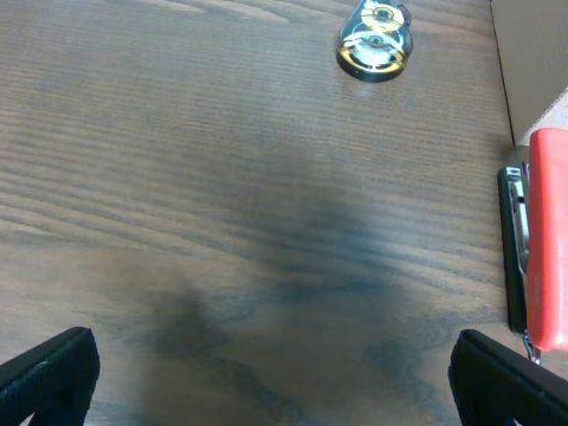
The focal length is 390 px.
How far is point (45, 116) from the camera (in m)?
0.226
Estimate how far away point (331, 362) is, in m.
0.167
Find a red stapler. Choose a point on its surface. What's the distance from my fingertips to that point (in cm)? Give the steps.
Where the fingertips would meet: at (267, 349), depth ≈ 9.5 cm
Red stapler: at (546, 199), depth ≈ 16.5 cm
Forward = object depth - fingertip depth = 16.5 - 9.5 = 7.0 cm
Right of the fingertips ≈ 12.0 cm
Down from the fingertips ≈ -4.0 cm
Distance = √(forward² + right² + down²) = √(7.0² + 12.0² + (-4.0)²) = 14.5 cm
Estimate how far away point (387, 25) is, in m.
0.244
